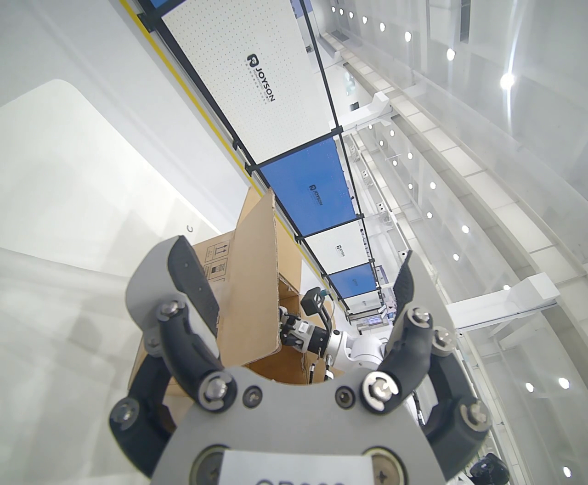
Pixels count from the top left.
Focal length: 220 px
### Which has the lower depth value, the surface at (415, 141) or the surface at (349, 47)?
surface at (415, 141)

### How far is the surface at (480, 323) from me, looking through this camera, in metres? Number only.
4.47

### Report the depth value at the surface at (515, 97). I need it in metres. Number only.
3.80

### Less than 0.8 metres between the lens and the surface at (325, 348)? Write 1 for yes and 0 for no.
1

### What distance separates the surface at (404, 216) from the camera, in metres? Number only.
7.27

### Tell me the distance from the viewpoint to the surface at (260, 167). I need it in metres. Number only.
2.69

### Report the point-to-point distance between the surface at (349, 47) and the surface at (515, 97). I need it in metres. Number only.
6.12

